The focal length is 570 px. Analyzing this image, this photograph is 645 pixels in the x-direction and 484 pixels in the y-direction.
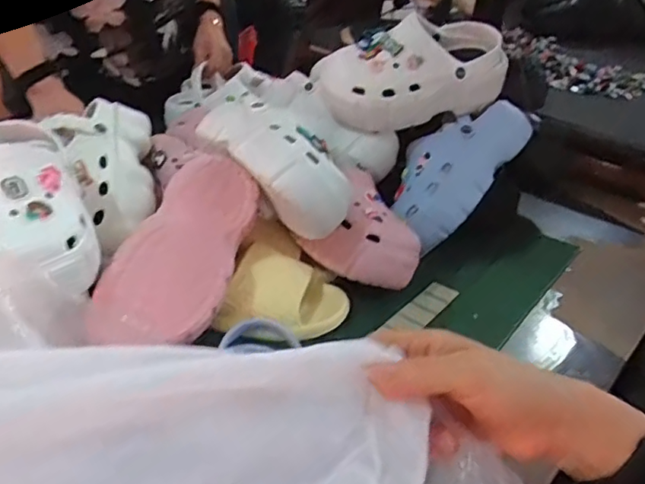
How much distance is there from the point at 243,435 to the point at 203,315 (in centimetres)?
34.2

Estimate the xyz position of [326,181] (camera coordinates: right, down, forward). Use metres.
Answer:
(0.005, -0.066, 0.624)

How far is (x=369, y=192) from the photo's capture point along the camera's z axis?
74.6 cm

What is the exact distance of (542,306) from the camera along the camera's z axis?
0.789 m

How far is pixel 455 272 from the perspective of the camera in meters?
0.857

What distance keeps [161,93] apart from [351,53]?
59.2cm

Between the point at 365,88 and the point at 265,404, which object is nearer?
the point at 265,404

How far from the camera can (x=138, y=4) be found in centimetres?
106.6

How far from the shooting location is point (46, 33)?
40.47 inches

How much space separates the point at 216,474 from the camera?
0.239 meters

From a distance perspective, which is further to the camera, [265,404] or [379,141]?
[379,141]

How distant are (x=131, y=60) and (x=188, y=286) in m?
0.715

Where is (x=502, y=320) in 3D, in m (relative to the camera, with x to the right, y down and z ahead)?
(0.277, 0.121, 0.871)

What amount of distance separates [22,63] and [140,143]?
0.325 meters

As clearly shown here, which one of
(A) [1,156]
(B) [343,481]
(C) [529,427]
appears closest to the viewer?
(B) [343,481]

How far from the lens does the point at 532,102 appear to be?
3.513 feet

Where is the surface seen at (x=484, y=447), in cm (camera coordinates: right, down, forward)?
(8.8, 11.2, 30.8)

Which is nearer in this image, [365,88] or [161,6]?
[365,88]

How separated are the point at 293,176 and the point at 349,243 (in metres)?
0.126

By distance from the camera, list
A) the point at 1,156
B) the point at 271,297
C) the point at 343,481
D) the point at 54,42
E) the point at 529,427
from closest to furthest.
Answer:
the point at 343,481, the point at 529,427, the point at 1,156, the point at 271,297, the point at 54,42

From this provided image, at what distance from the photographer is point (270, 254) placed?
2.257 feet

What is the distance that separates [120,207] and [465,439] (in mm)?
509

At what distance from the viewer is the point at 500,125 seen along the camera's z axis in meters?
0.802
